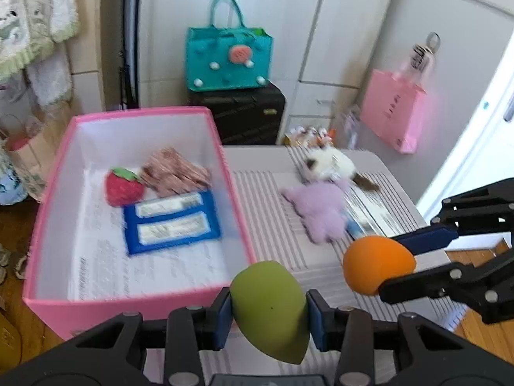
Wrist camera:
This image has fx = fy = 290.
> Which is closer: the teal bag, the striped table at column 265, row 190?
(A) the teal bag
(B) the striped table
B
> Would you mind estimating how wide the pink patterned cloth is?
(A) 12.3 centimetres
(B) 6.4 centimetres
B
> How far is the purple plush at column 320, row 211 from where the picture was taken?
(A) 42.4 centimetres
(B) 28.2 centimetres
A
